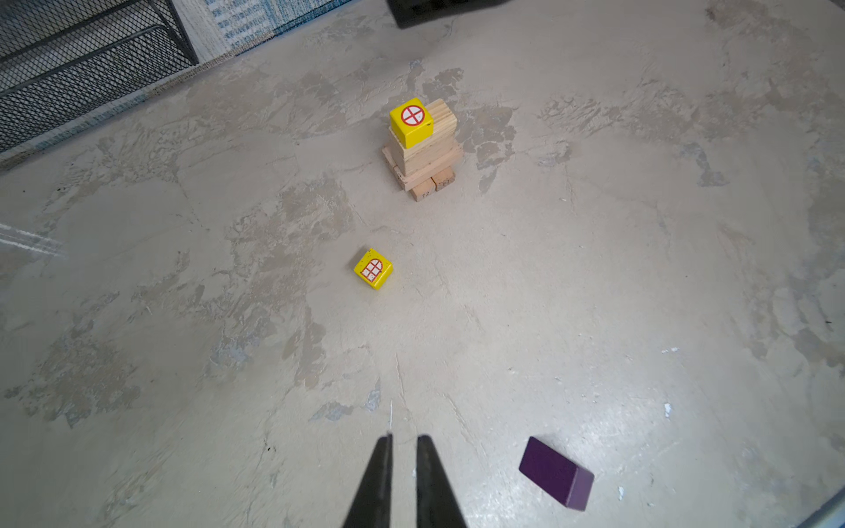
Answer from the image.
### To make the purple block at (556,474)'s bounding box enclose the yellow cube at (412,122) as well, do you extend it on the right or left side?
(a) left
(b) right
a

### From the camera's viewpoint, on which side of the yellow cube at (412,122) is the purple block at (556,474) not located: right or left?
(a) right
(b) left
b

